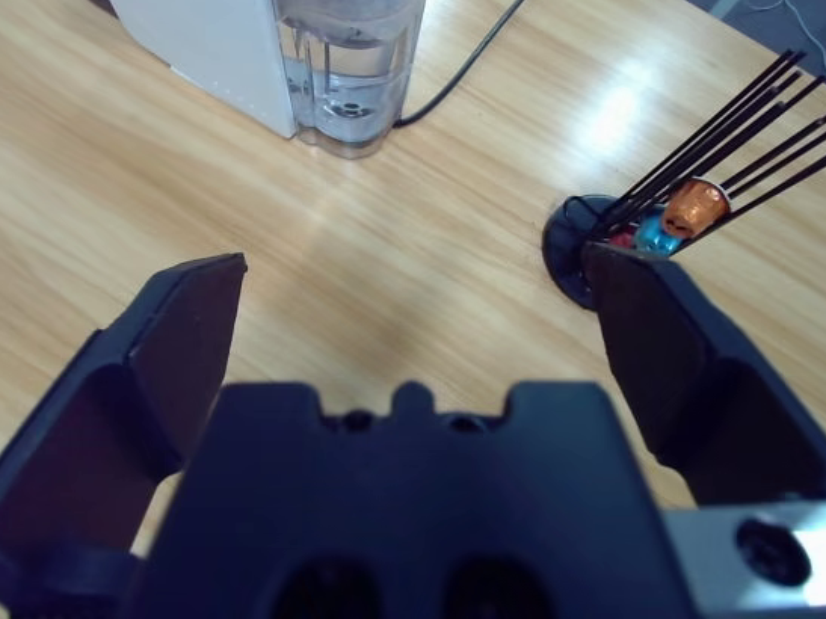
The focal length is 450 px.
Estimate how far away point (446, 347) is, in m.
0.351
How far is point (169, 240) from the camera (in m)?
0.348
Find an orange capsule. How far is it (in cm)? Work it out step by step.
Position in the image: (698, 203)
Edges: (678, 191), (707, 227)
Span in pixels = √((707 - 678)² + (227 - 191)²) = 46 px
Physical span ≈ 2.7 cm
Distance from the camera = focal length · physical span / span in pixels = 450 · 2.7 / 46 = 26.4 cm
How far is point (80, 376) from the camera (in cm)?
6.7
